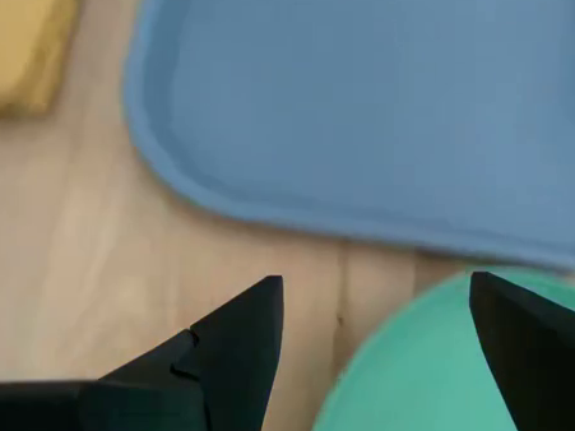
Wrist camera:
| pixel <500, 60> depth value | 11.3 inches |
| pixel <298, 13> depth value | 10.1 inches |
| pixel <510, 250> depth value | 9.1 inches |
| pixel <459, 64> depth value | 10.9 inches |
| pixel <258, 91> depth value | 9.4 inches |
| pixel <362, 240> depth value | 9.1 inches |
